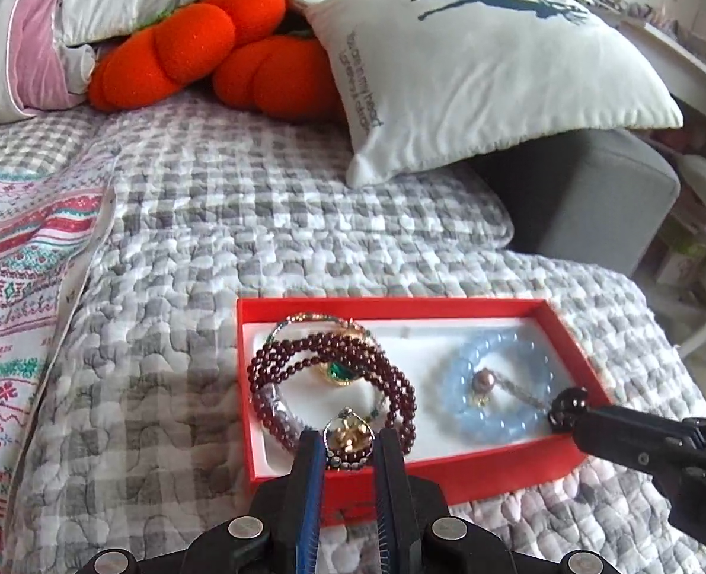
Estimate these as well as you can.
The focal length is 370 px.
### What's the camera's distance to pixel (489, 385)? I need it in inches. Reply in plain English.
Pixel (489, 385) is at a depth of 8.1 inches.

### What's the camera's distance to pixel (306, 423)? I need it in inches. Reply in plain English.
Pixel (306, 423) is at a depth of 7.2 inches.

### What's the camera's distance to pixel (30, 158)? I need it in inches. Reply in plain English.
Pixel (30, 158) is at a depth of 18.4 inches.

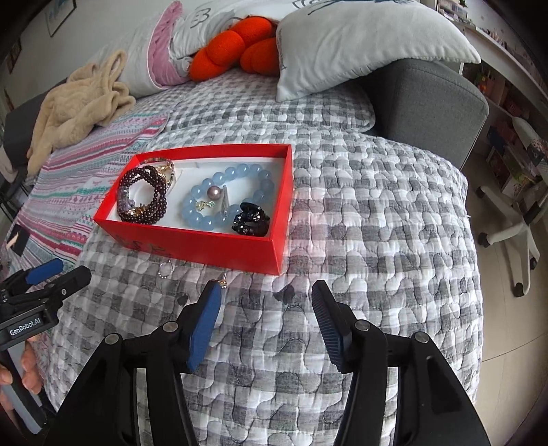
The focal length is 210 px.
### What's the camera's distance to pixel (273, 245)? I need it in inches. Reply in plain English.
Pixel (273, 245) is at a depth of 4.8 inches.

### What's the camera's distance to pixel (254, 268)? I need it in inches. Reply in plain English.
Pixel (254, 268) is at a depth of 6.3 inches.

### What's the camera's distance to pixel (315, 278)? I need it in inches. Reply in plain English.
Pixel (315, 278) is at a depth of 6.3 inches.

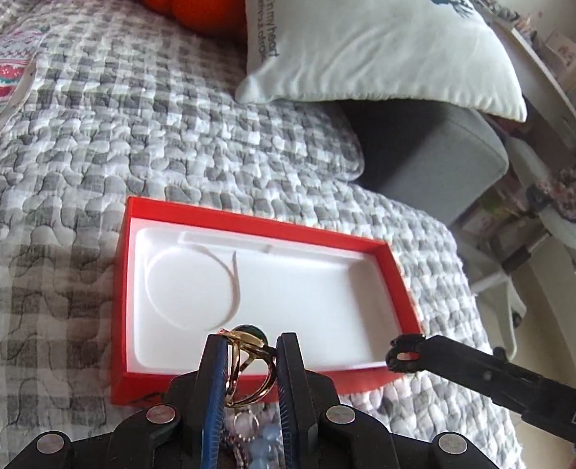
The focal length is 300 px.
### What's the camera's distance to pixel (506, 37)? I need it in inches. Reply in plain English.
Pixel (506, 37) is at a depth of 28.5 inches.

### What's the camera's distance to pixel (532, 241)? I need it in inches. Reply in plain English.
Pixel (532, 241) is at a depth of 38.6 inches.

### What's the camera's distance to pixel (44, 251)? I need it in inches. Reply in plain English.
Pixel (44, 251) is at a depth of 7.1 inches.

